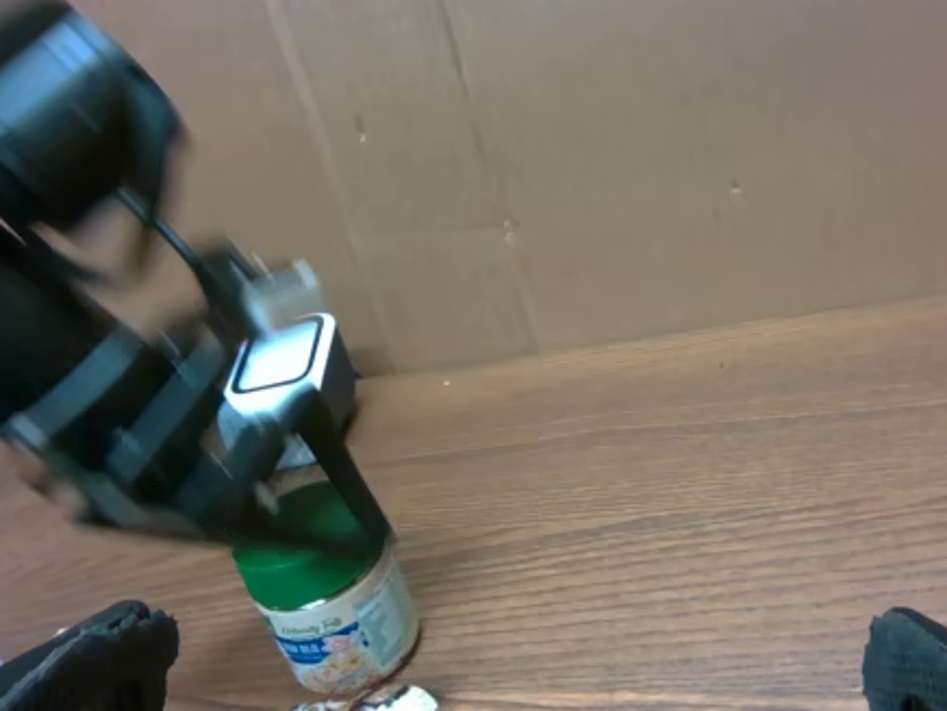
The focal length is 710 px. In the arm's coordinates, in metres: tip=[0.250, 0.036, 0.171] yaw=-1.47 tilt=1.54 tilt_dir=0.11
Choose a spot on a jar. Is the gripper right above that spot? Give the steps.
Jar: pixel (333, 601)
Where the gripper would land: below the picture
Gap right in the picture ≈ -0.124 m
Gap up in the picture ≈ 0.166 m
Picture right, in the arm's axes = (cos(yaw), sin(yaw)) = (cos(-1.47), sin(-1.47)) = (0.101, -0.995)
Picture up, in the arm's axes = (-sin(yaw), cos(yaw)) = (0.995, 0.101)
Move = gap right * picture right + gap up * picture up = -0.124 * (0.101, -0.995) + 0.166 * (0.995, 0.101) = (0.153, 0.140) m
New position = tip + move = (0.250, 0.036) + (0.153, 0.140) = (0.403, 0.176) m
Distance to move = sqrt(0.153^2 + 0.140^2) = 0.207 m
Lined up (within 0.02 m)? 0.207 >= 0.02, so no
